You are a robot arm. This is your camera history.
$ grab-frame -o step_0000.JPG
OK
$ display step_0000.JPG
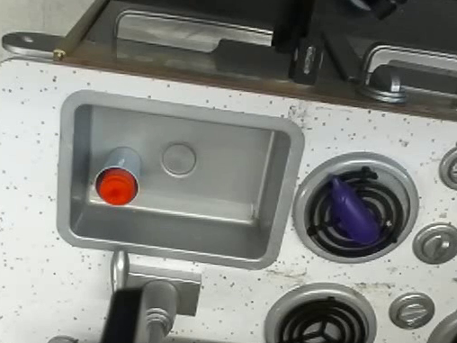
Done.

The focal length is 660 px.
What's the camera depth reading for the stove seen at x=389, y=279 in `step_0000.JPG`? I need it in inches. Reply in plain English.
30.5 inches or so.
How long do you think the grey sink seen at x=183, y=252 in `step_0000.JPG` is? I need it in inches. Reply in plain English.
10.0 inches.
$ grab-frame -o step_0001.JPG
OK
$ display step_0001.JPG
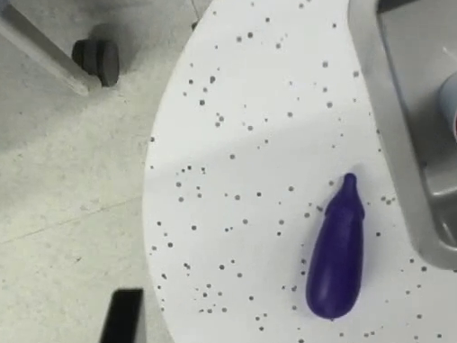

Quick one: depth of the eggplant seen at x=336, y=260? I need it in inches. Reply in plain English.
14.9 inches.
